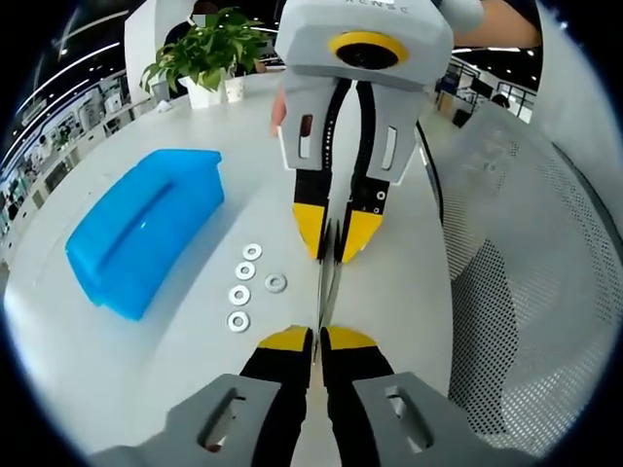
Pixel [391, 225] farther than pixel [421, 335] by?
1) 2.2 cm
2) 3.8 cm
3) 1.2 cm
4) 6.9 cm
4
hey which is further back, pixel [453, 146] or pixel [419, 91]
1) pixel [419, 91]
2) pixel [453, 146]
2
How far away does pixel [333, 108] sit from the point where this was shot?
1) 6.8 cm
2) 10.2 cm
2
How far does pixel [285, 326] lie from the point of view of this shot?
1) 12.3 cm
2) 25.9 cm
1
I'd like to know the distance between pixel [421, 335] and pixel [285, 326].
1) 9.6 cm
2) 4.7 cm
1
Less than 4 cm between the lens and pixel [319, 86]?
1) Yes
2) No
2
